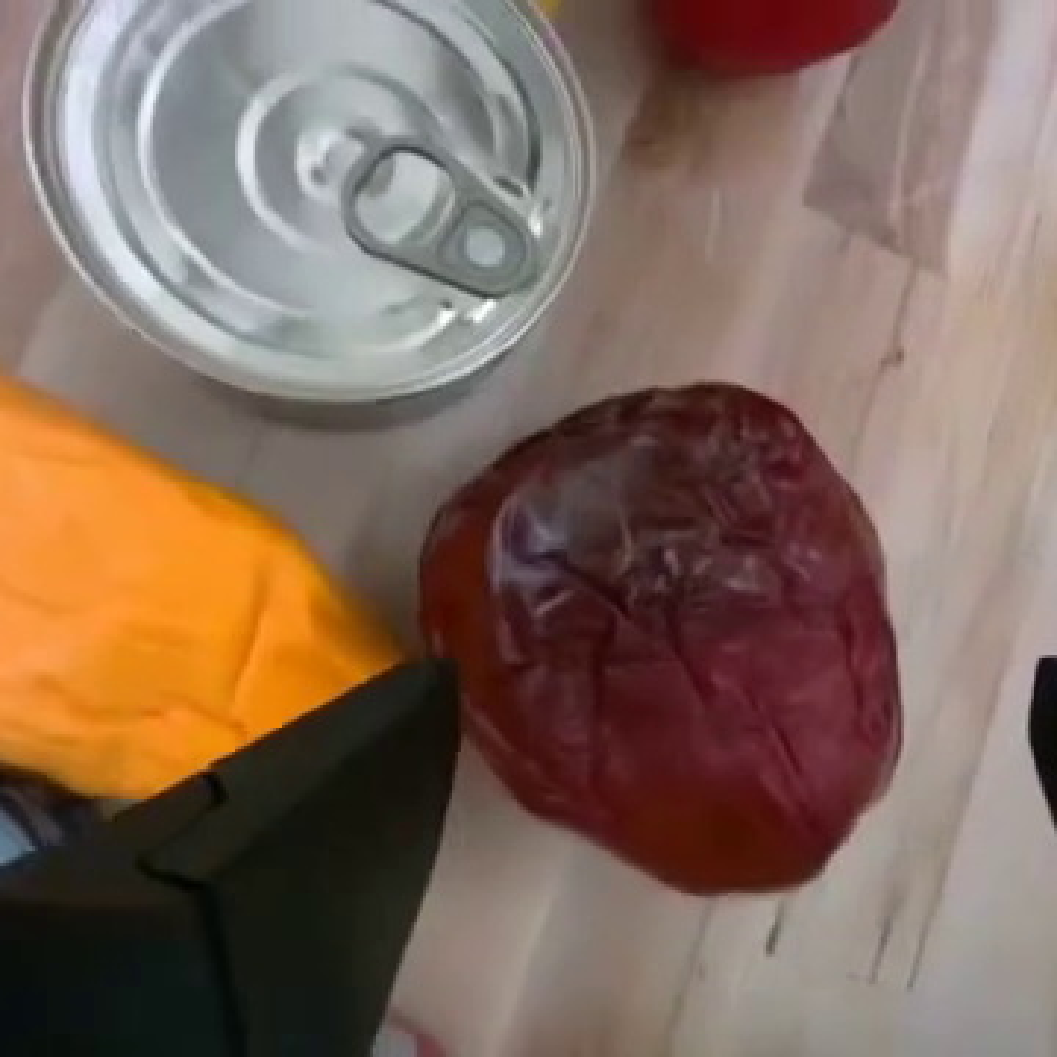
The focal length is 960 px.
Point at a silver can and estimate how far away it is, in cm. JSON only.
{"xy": [309, 177], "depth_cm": 15.7}
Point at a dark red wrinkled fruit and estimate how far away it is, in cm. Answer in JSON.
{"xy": [665, 635], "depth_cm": 14.0}
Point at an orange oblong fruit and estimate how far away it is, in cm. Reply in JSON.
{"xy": [27, 600], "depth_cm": 13.7}
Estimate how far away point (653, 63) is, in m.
0.215
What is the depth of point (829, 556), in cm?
15.0
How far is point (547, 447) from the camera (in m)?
0.150
